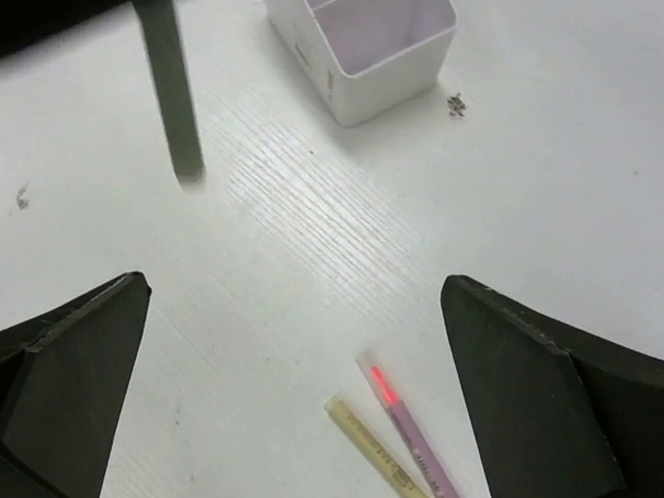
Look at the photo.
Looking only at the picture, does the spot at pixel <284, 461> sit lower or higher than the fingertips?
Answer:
Lower.
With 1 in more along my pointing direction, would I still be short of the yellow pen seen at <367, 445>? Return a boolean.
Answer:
False
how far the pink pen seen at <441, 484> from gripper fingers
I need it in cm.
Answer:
22.9 cm.
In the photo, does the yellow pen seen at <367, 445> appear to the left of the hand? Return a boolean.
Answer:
False
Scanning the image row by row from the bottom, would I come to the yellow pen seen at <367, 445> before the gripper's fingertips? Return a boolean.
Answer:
True.
